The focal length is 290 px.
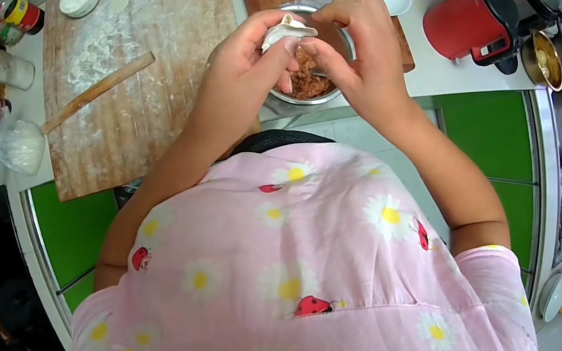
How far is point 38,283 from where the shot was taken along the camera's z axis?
0.51m

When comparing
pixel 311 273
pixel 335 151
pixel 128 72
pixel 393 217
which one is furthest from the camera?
pixel 128 72

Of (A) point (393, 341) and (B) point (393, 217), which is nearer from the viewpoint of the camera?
(A) point (393, 341)

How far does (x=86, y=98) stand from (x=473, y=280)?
0.70 meters

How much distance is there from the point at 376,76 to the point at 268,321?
20.0 centimetres

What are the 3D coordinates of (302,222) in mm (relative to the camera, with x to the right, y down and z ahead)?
(20, 43, 258)

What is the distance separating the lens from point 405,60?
22.24 inches

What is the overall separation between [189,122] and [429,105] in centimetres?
143.6

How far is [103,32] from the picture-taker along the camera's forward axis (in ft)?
1.59

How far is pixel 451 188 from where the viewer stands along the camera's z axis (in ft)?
0.90

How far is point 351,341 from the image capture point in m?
0.15

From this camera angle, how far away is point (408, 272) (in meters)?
0.20

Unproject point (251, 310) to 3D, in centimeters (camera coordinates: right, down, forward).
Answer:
(-1.9, 9.0, 17.4)

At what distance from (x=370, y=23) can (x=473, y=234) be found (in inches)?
10.70

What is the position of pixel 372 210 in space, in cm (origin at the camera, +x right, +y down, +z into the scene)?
(8.3, 3.1, 24.9)

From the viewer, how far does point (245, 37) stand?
8.09 inches

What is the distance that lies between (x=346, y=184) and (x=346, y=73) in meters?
0.12

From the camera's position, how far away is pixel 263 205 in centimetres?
26.7

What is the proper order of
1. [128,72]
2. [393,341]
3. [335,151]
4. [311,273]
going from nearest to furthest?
[393,341], [311,273], [335,151], [128,72]

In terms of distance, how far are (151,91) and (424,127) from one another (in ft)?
1.62

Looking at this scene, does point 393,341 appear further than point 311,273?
No

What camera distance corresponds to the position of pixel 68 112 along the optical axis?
470 mm
